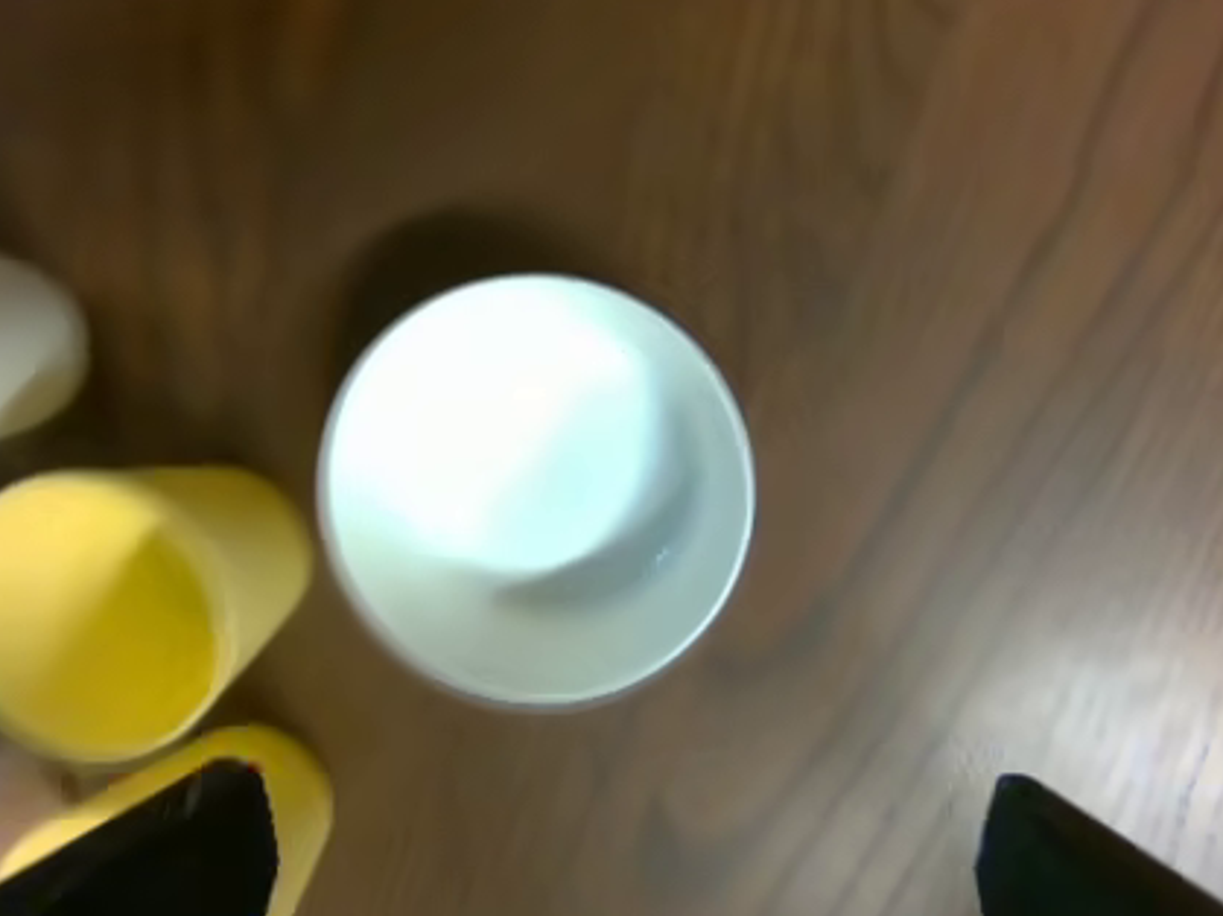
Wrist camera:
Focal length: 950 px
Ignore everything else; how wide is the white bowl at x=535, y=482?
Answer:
0.123 meters.
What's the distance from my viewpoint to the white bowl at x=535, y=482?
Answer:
0.299 meters.
